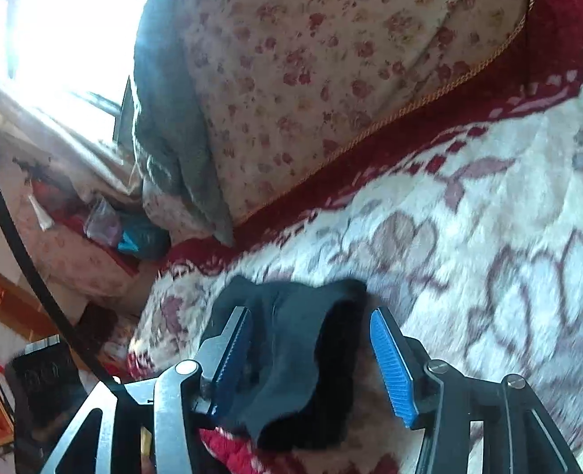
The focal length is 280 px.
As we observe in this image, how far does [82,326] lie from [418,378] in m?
2.013

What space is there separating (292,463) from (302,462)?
0.017 m

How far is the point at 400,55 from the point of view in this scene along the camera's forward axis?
0.285 meters

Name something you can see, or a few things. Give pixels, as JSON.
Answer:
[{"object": "pants", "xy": [301, 351]}, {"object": "bright window", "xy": [60, 16]}]

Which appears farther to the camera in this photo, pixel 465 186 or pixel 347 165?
pixel 347 165

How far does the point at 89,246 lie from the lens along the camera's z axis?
1.270 m

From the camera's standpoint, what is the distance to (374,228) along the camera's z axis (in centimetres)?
26.5

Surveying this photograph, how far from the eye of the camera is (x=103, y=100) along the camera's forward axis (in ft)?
3.614

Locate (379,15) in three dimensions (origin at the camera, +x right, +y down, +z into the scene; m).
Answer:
(0.114, -0.302, 0.270)

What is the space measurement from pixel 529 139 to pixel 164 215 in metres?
1.067

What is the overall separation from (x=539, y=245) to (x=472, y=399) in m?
0.128

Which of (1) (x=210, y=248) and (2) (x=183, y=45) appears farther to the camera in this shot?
(1) (x=210, y=248)

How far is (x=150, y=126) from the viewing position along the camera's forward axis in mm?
599

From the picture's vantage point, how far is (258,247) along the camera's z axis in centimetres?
57.7

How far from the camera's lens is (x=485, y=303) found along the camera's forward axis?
134mm

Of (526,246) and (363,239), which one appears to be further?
(363,239)

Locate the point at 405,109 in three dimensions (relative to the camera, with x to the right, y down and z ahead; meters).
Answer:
(0.155, -0.177, 0.326)

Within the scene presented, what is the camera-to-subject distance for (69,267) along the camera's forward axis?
1365mm
